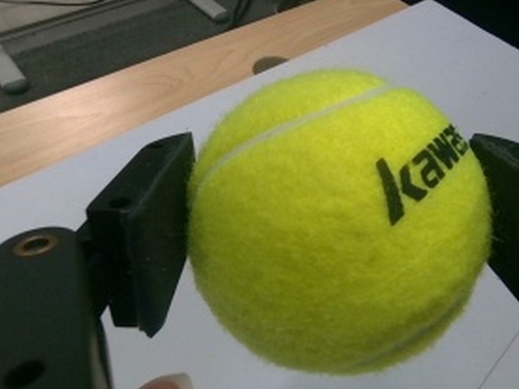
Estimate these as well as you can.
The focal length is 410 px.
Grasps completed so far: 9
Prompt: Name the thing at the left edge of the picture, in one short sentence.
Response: It is a black gripper jaw.

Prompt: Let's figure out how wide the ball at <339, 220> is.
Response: 6.7 cm

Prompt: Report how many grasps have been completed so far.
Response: 9 grasps

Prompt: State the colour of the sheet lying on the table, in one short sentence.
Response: The sheet is white.

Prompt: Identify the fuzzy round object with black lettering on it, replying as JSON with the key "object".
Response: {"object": "tennis ball"}

